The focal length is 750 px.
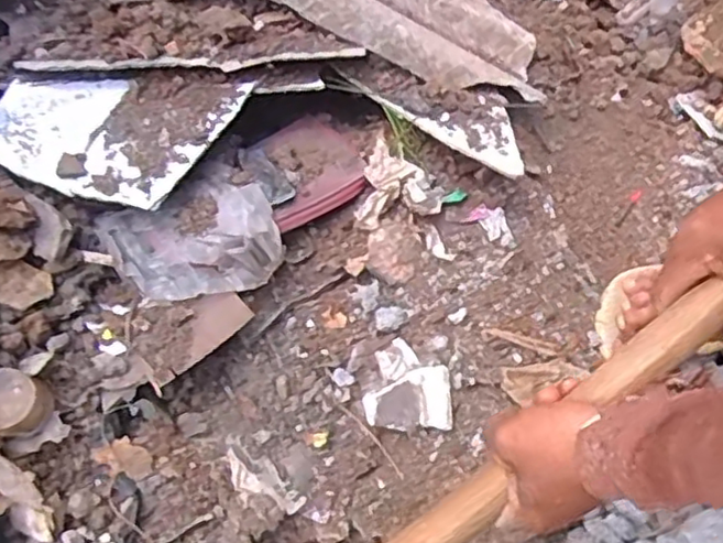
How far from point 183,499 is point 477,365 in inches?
10.03

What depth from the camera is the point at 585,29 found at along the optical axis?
86.3 cm

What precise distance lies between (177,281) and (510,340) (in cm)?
27.9

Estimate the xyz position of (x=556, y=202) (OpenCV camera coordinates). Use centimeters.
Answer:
(18.5, -6.6, 70.3)

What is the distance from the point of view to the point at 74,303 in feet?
1.885

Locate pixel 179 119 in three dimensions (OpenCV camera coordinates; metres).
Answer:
(-0.142, -0.119, 0.601)

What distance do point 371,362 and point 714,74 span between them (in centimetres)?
56.1

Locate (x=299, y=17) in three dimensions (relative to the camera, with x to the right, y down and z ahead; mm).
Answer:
(-51, -212, 634)

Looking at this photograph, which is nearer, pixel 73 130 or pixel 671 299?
pixel 671 299

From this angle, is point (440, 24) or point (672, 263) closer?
point (672, 263)

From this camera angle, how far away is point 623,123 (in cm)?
78.8

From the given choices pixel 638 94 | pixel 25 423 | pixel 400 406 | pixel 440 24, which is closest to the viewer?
pixel 25 423

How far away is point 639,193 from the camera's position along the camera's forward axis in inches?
29.78

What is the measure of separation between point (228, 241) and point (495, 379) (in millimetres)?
248

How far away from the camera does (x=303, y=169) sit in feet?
2.099

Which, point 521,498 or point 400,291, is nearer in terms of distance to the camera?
point 521,498

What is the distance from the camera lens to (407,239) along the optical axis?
25.41 inches

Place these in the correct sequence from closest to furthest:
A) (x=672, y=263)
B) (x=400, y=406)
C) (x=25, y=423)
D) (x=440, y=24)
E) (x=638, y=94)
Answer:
1. (x=672, y=263)
2. (x=25, y=423)
3. (x=400, y=406)
4. (x=440, y=24)
5. (x=638, y=94)

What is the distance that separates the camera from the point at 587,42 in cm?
85.6

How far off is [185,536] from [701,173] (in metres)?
0.627

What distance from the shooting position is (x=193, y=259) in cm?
56.8

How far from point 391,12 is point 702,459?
1.528 feet

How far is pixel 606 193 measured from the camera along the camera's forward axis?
29.04 inches
